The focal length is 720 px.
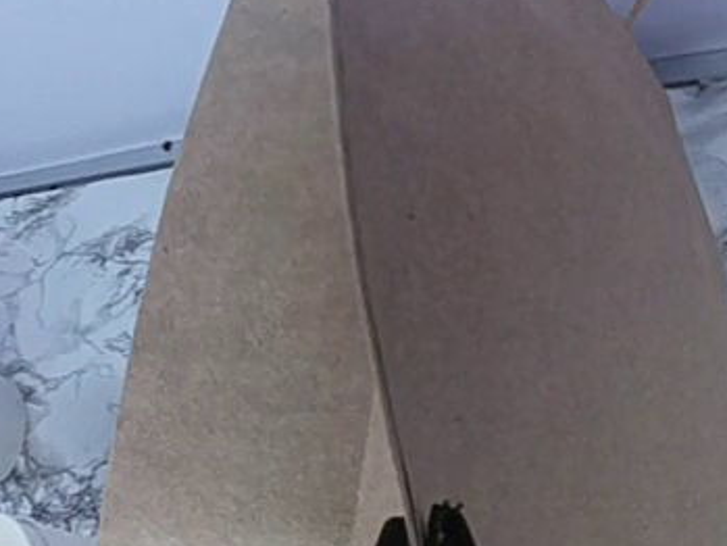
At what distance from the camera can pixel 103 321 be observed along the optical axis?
0.590 metres

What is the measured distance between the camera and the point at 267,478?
13.6 cm

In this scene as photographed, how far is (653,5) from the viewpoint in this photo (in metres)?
0.391

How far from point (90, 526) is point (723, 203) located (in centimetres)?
50.7

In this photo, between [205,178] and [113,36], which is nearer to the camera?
[205,178]

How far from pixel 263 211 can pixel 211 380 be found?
0.125 feet

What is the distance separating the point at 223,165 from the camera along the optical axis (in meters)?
0.163

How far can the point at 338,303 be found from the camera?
14.4 centimetres

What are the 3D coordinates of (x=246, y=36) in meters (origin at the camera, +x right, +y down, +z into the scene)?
(-0.030, -0.059, 0.175)

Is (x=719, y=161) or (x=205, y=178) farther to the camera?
(x=719, y=161)

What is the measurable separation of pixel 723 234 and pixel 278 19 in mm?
303

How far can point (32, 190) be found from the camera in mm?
731

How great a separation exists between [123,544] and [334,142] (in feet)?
0.324

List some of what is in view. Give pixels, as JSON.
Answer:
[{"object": "bag", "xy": [455, 313]}]

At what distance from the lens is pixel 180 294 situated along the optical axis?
15.6cm

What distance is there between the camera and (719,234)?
0.371m

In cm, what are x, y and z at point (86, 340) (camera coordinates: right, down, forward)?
(-24.0, 6.3, 59.5)

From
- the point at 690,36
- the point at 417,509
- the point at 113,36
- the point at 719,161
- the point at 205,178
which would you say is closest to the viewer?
the point at 417,509
